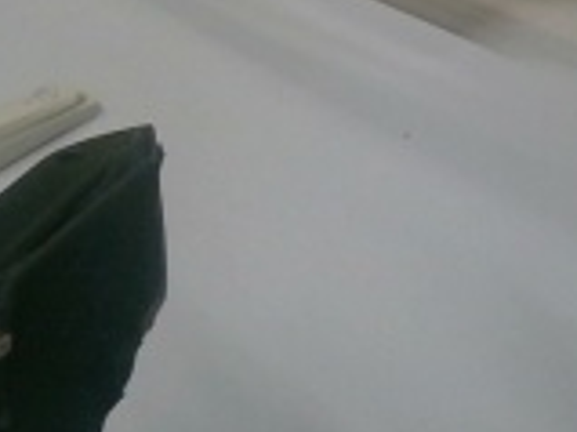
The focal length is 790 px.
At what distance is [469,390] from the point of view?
178 millimetres

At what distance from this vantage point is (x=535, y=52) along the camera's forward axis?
279 millimetres

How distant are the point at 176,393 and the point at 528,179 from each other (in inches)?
4.56

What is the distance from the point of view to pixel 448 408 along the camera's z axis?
175 mm

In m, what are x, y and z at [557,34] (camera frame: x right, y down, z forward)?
(0.103, -0.070, 0.289)

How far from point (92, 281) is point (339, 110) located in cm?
18.1

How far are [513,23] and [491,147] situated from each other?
81 mm

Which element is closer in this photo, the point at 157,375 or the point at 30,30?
the point at 157,375

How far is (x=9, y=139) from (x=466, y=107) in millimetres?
139

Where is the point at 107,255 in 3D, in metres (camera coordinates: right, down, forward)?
(-0.018, 0.004, 0.084)

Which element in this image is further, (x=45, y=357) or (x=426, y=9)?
(x=426, y=9)

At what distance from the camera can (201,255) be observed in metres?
0.210

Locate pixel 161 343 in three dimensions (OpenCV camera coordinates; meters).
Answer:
(-0.028, 0.028, 0.192)

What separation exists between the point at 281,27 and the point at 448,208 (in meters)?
0.110

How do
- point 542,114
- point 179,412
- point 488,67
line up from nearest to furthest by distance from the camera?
point 179,412
point 542,114
point 488,67

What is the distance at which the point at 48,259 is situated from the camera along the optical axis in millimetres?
74

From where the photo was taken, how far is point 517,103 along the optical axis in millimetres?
256

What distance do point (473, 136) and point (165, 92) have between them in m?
0.101

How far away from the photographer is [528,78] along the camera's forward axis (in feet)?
0.876

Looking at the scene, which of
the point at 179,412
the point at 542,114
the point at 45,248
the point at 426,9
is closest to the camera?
the point at 45,248

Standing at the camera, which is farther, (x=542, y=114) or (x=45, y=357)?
(x=542, y=114)

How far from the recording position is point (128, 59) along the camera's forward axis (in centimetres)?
27.6

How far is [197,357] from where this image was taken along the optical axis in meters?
0.188
